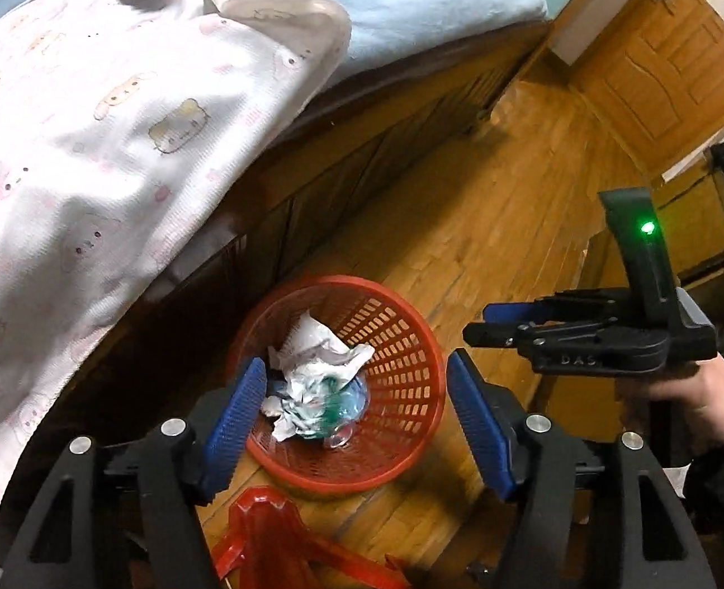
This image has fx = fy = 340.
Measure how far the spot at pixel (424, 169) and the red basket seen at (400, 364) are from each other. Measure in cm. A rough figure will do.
They're about 57 centimeters apart.
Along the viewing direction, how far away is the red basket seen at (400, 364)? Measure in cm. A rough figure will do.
The red basket seen at (400, 364) sits about 53 centimeters away.
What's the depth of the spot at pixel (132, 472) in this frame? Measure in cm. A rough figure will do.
The camera is 6 centimeters from the spot at pixel (132, 472).
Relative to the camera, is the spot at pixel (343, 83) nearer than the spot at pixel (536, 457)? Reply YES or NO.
NO
